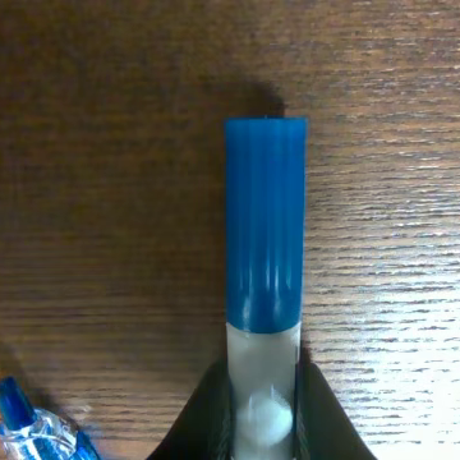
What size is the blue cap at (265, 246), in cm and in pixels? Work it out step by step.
Actual size ~ 3.8 cm
Edge pixels: (265, 118), (265, 332)
Apparent size = 332 - 118 = 214 px
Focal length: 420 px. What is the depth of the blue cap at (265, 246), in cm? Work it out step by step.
Depth = focal length * actual size / apparent size = 420 * 3.8 / 214 = 7.5 cm
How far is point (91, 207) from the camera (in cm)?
8.5
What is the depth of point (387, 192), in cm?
8.4
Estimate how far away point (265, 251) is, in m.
0.073
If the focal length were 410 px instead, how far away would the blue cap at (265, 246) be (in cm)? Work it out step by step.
Depth = focal length * actual size / apparent size = 410 * 3.8 / 214 = 7.3 cm
